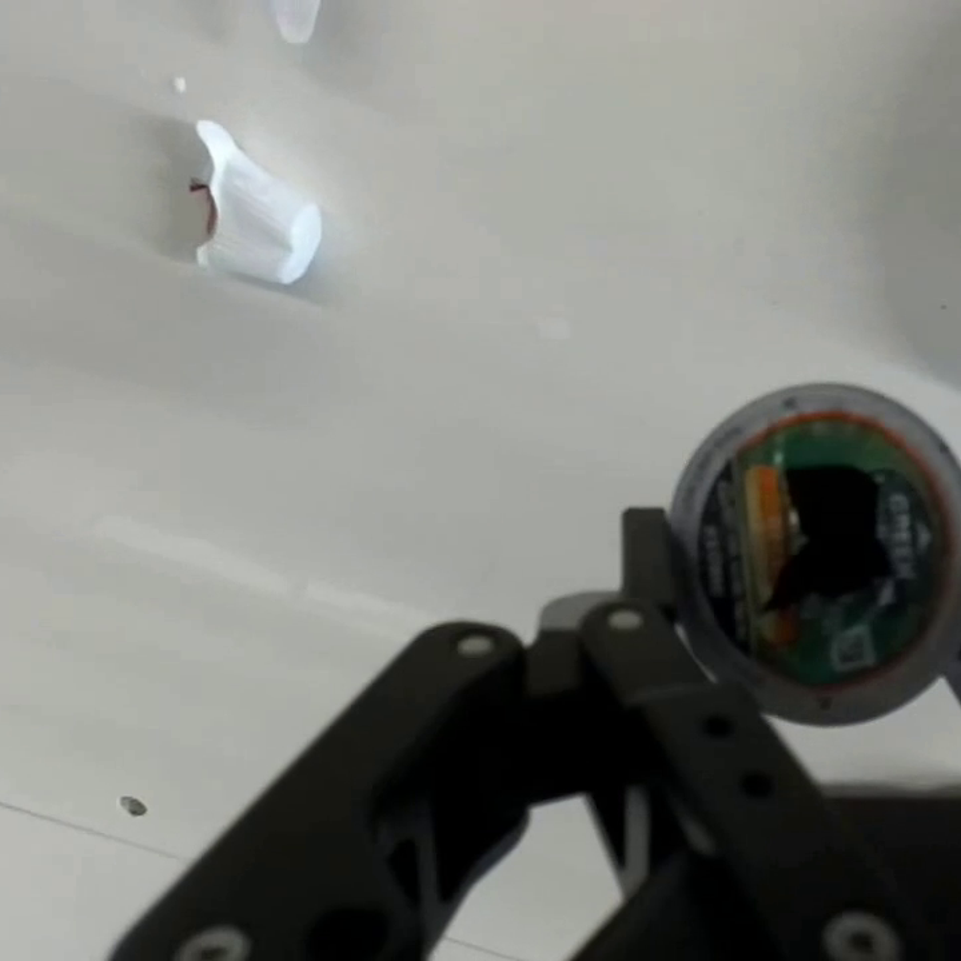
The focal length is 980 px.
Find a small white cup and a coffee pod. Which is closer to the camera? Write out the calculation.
Small white cup: pixel (263, 212), depth ~ 29.6 cm
Coffee pod: pixel (828, 554), depth ~ 14.8 cm
Depths: 14.8 < 29.6
Closer to the camera: coffee pod
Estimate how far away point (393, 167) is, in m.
0.304
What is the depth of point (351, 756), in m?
0.098
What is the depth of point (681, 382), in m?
0.334
